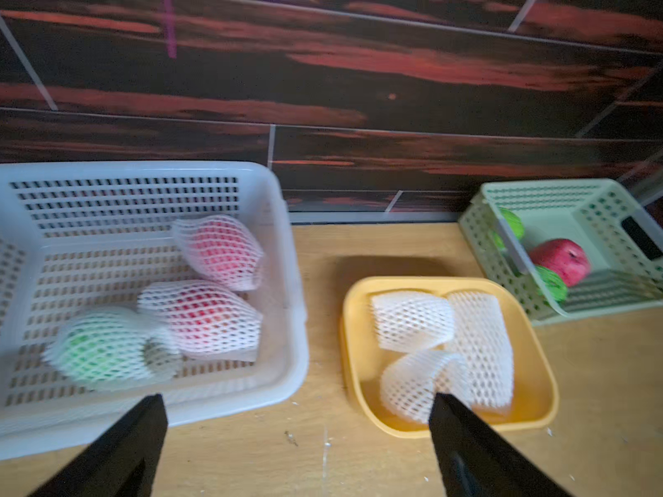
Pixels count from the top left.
Which side should I shove the white basket at 27,244 from, left or right, so it slides out of the frame across the more distant side edge?
left

If only the right half of the picture were kept, would the part of the yellow tray at 535,394 be cropped out?
no

